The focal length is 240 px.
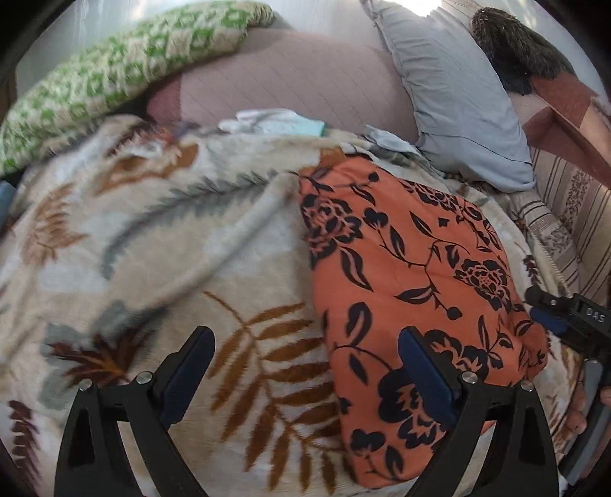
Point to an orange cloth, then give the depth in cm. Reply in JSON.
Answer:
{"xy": [416, 275], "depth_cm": 16.6}

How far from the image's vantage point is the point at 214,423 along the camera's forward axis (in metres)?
0.12

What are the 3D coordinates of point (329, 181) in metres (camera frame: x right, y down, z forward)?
(0.022, -0.076, 0.206)

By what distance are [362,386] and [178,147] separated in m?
0.37

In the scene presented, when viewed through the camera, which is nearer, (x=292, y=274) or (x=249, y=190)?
(x=292, y=274)

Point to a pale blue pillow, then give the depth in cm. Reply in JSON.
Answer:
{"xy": [458, 96], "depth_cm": 24.8}

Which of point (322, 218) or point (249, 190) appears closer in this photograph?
point (322, 218)

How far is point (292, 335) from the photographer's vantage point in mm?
173

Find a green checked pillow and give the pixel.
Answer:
(115, 69)

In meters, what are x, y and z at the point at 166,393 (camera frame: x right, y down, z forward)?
(-0.047, 0.045, 0.061)

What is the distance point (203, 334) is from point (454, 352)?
143 mm

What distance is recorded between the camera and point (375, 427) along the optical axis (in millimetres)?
102

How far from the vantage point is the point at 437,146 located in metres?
0.31

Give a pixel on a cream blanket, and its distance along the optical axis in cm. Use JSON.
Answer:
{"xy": [160, 237], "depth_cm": 19.6}

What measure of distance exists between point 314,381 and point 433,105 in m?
0.42

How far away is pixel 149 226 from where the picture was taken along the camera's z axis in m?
0.20

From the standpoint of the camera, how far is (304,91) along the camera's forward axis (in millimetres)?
329

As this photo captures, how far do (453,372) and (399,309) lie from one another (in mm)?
73

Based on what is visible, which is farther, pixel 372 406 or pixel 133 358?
pixel 133 358

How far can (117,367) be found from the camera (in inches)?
4.75

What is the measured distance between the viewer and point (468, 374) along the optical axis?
2.60 inches
